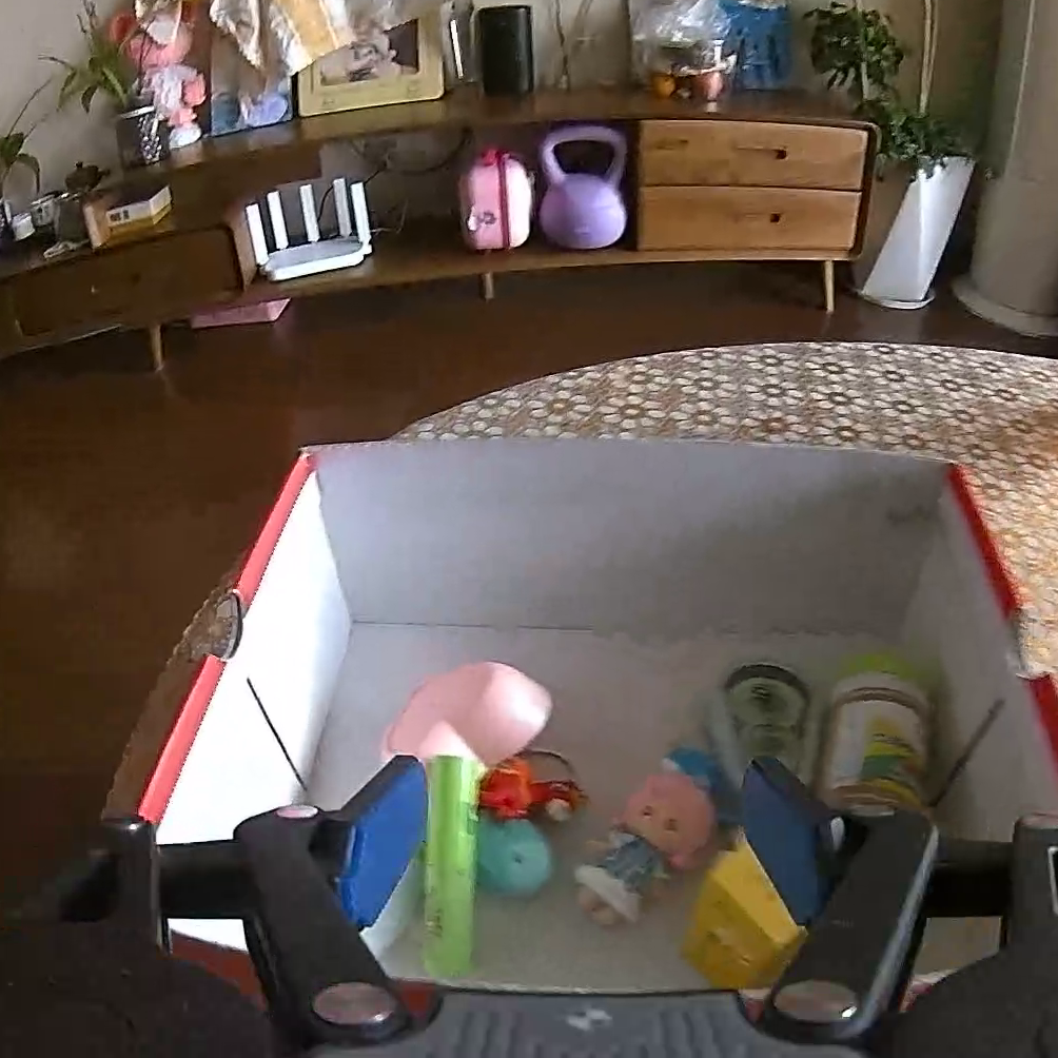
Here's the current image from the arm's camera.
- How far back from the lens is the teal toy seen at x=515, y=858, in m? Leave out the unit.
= 0.277
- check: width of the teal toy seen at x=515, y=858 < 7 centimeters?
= yes
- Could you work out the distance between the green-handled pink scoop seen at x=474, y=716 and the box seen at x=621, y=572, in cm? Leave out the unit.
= 10.1
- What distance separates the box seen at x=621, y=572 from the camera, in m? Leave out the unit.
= 0.356
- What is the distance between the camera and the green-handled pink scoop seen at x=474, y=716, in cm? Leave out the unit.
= 29.5
